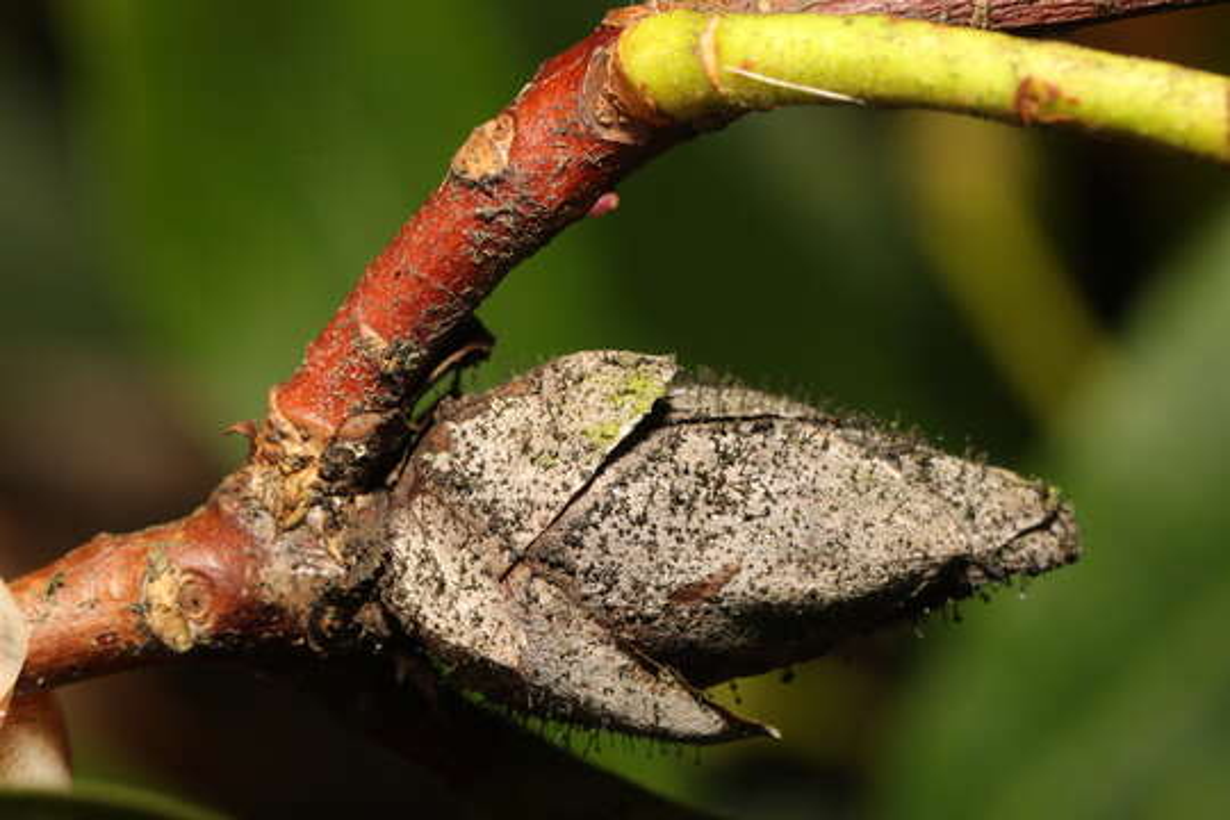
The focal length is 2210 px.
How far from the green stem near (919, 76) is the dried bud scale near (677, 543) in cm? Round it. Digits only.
2
